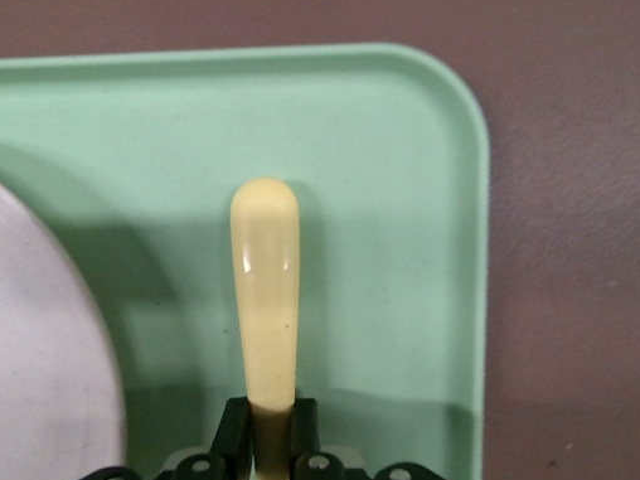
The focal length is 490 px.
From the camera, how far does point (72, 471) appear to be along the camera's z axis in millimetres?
167

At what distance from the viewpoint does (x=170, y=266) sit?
165 millimetres

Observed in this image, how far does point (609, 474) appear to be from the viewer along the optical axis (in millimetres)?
157

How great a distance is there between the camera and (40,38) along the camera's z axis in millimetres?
170

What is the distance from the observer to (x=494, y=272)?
0.521 feet

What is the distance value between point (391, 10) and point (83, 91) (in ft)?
0.354

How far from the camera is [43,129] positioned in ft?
0.553

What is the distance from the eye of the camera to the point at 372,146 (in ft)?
0.519

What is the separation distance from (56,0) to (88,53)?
23 millimetres

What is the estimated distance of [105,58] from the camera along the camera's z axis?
16.1 centimetres

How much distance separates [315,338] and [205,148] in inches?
2.89

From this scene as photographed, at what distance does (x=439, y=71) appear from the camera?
150mm

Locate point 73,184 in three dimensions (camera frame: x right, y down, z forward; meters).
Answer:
(-0.086, -0.019, 0.168)

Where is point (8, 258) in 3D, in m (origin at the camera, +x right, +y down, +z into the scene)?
(-0.111, 0.007, 0.168)

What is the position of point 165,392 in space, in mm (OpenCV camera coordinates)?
(-54, 53, 166)

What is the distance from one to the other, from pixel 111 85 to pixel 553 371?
0.577ft

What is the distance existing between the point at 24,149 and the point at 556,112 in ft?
0.591
